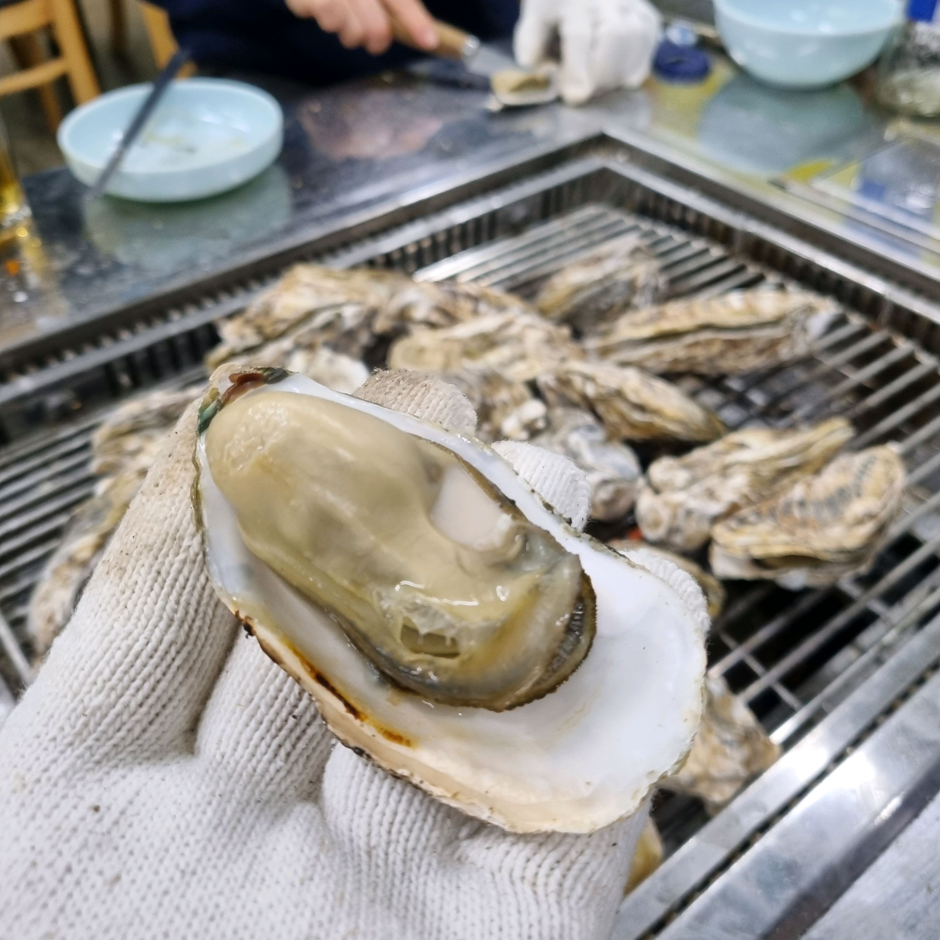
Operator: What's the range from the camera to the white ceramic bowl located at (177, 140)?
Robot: 95.0 centimetres
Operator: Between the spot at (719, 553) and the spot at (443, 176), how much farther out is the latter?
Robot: 30.5 centimetres
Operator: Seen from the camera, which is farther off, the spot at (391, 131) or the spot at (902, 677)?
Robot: The spot at (391, 131)
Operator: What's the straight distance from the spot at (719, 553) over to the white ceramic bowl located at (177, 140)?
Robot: 54.2 centimetres
